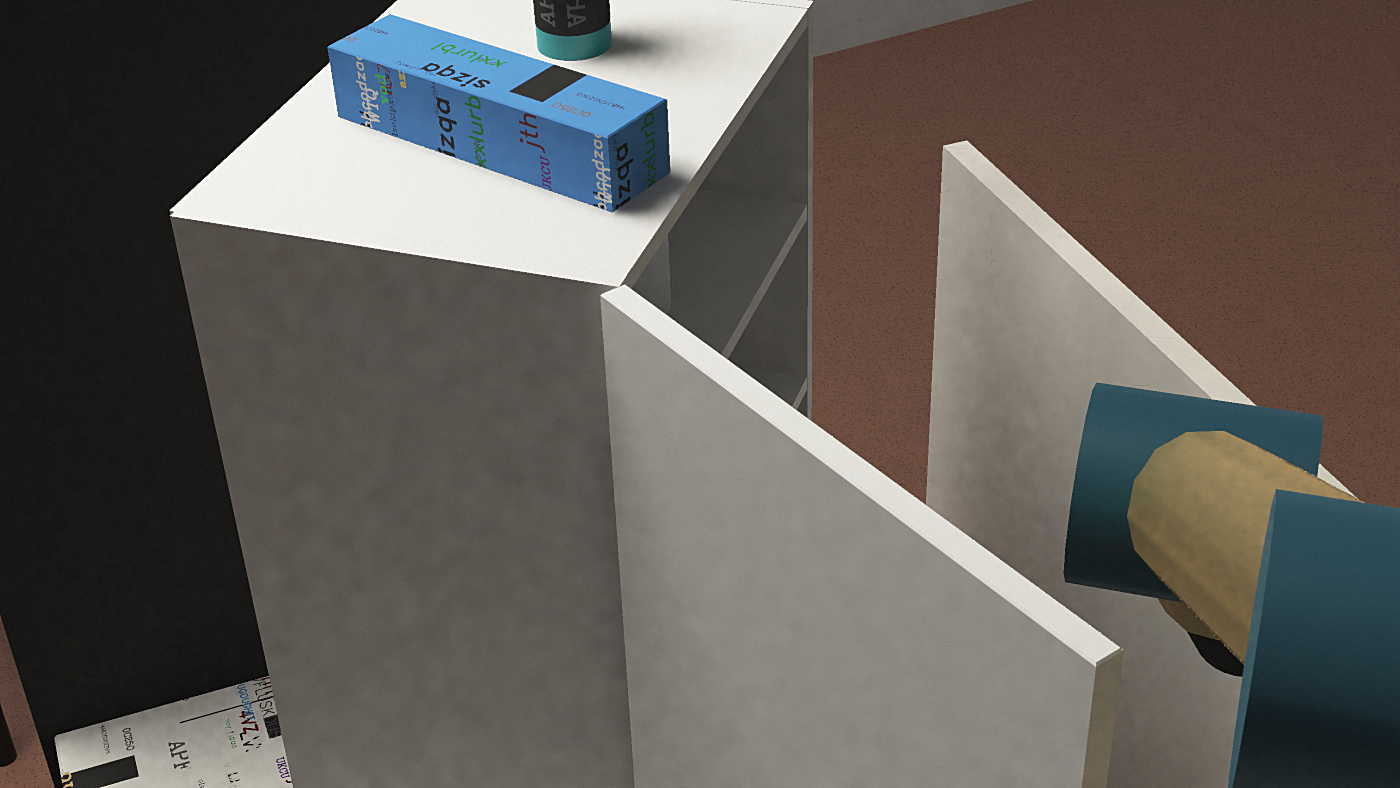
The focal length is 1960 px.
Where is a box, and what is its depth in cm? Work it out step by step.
Location: (502, 111)
Endpoints: (481, 166), (515, 53)
Apparent size = sqrt((515 - 481)**2 + (166 - 53)**2) = 118 px
Real size ~ 6.2 cm
Distance from the camera = focal length * real size / apparent size = 1960 * 6.2 / 118 = 103.0 cm
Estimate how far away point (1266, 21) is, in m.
3.729
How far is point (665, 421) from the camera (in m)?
0.890
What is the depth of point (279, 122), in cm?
104.3
